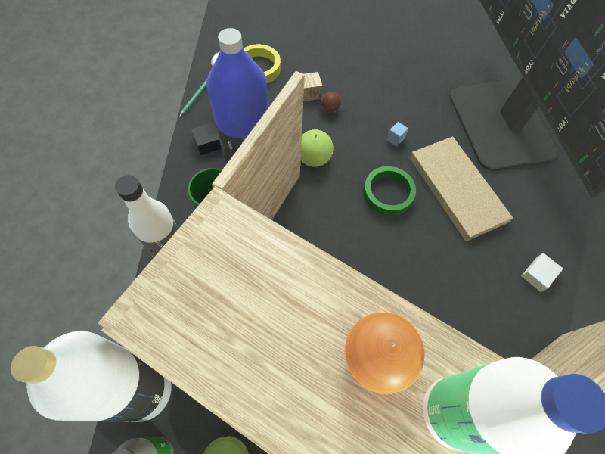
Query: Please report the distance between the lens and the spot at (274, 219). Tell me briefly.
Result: It's roughly 78 cm from the lens.
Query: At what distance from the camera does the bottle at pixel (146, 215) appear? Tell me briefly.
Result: 58 cm.
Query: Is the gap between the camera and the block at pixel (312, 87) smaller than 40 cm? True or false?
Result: false
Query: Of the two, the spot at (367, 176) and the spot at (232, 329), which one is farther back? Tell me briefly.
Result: That's the spot at (367, 176).
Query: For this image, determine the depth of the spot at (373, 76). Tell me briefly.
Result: Depth: 94 cm.
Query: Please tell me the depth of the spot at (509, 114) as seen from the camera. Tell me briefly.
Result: 86 cm.
